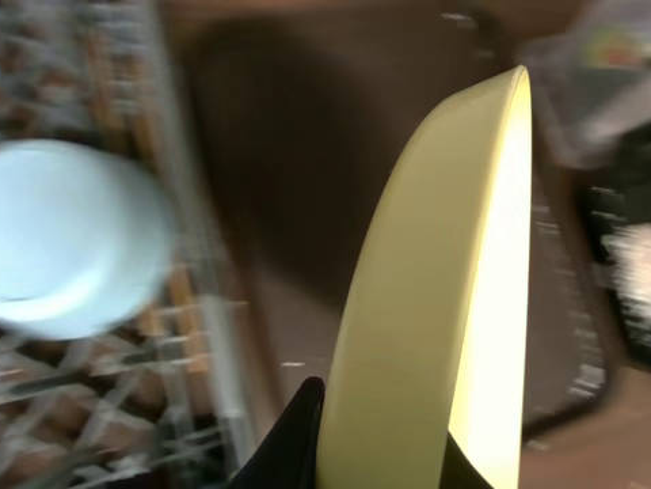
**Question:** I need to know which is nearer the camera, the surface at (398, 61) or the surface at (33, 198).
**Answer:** the surface at (33, 198)

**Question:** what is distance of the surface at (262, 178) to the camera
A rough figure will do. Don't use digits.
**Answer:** fourteen inches

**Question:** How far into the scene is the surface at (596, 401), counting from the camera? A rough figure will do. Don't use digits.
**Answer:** fifteen inches

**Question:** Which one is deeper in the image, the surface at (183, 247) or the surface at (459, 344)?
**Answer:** the surface at (183, 247)

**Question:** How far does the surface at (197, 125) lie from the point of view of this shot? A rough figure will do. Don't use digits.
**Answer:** fourteen inches

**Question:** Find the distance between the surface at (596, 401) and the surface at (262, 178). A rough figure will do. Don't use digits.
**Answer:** fourteen inches

